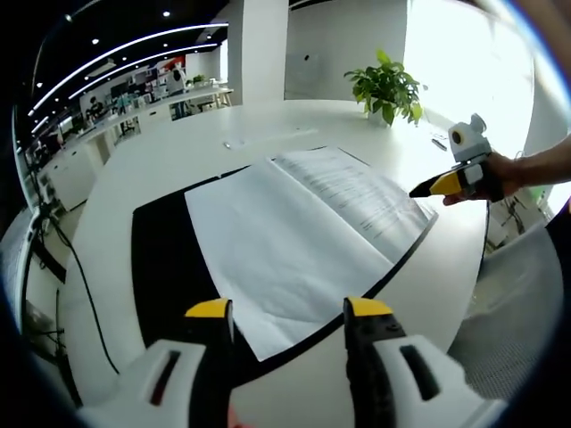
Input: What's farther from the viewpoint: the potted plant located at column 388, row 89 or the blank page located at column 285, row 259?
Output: The potted plant
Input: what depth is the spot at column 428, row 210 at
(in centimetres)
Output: ~27.0 cm
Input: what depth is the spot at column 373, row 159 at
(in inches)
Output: ~17.0 in
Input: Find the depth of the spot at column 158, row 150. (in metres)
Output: ~0.469 m
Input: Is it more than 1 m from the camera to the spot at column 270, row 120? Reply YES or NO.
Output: NO
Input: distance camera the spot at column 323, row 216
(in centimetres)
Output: ~26.0 cm
